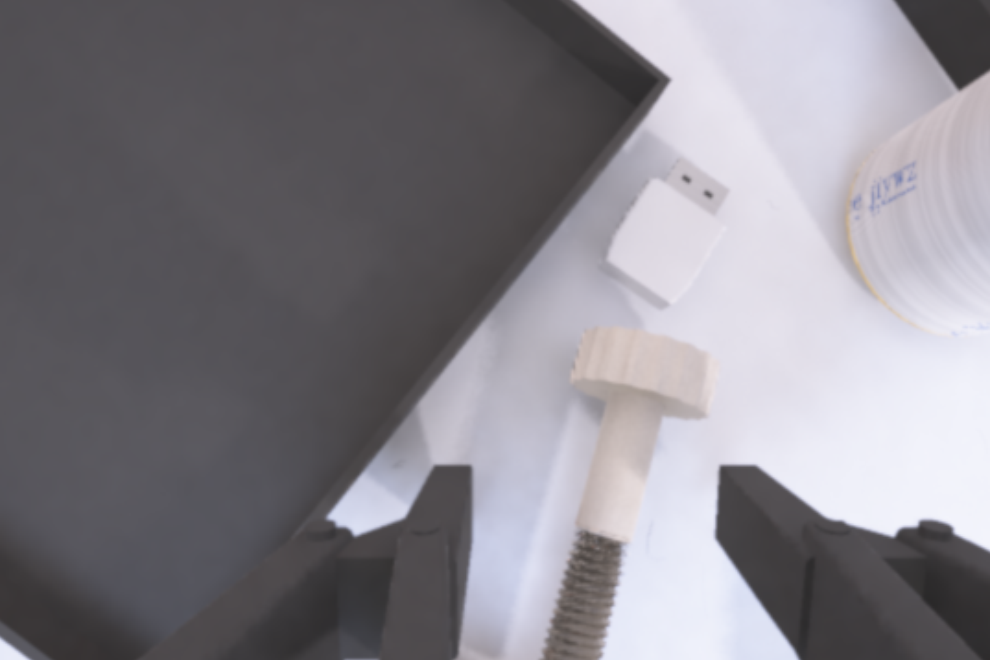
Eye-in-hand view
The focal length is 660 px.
What planar move lines the claw up with the bolt seen at (614,491), no forward motion? Measure in inches.
About 0.1 in right and 0.2 in up.
Determine the axial distance between the fingertips and the plug seen at (666,235). Measure in inches.
About 0.9 in, forward only.
Which one is less far from the gripper tips: the point at (471,6) or the tray seen at (214,238)?
Pretty sure it's the tray seen at (214,238).
Compute the displacement from the fingertips to the point at (542,542) in the end-effector frame. Measure in inches.
Head 0.4 in left, 0.5 in down and 0.3 in forward.
is it lined up with the plug seen at (666,235) within 1 in or not
no
From where this photo was taken, how far away is the bolt seen at (614,491)? Measure in inches.
Close to 5.0 in.
